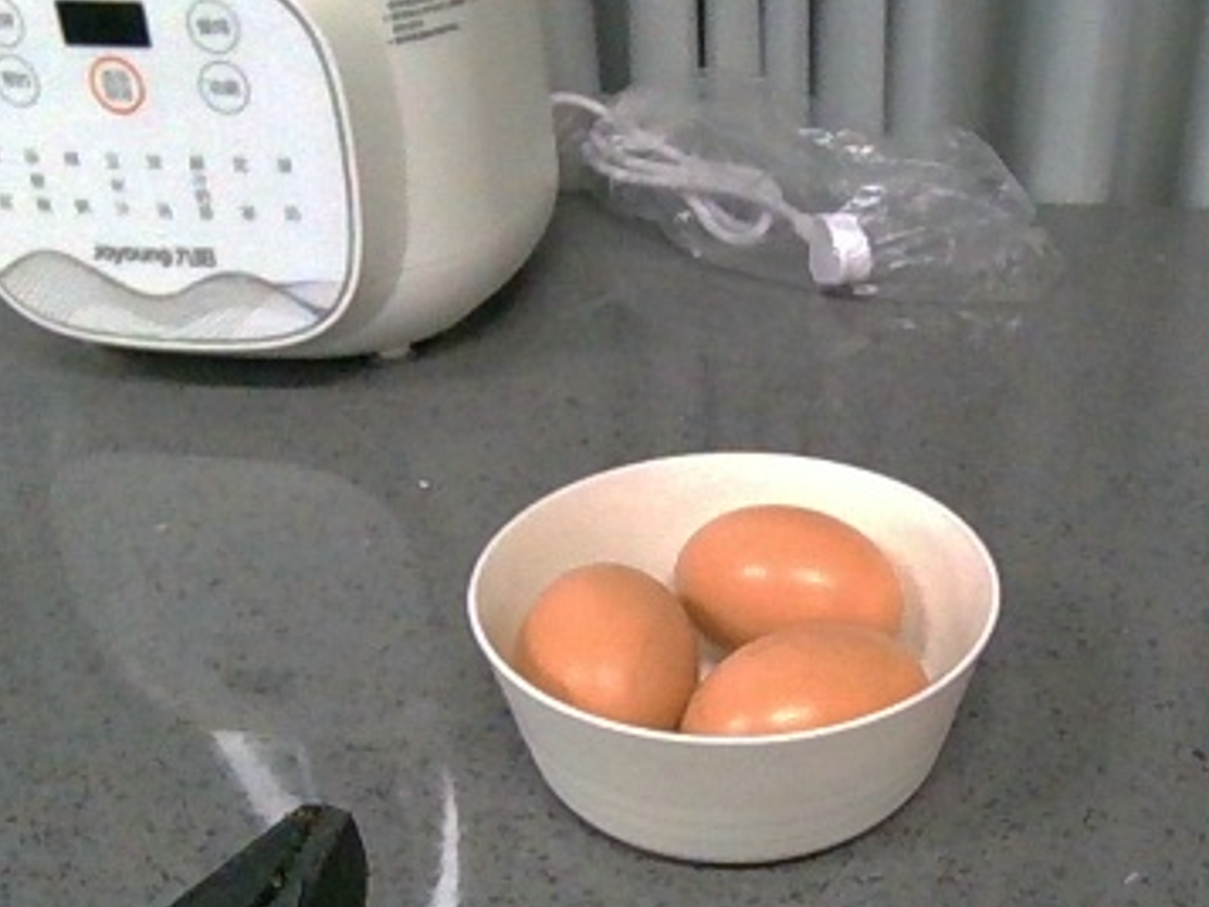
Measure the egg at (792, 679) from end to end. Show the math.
Real span ≈ 4.8 cm
Edges: (690, 702), (908, 654)
Span in the image = √((908 − 690)² + (702 − 654)²) = 223 px
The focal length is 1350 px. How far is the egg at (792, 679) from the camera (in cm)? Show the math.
Distance = focal length × real span ÷ span in the image = 1350 × 4.8 ÷ 223 = 29.1 cm
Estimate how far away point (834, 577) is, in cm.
32.3
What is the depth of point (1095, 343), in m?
0.547
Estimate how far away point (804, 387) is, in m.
0.509
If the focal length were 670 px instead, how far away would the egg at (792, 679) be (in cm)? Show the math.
Distance = focal length × real span ÷ span in the image = 670 × 4.8 ÷ 223 = 14.4 cm
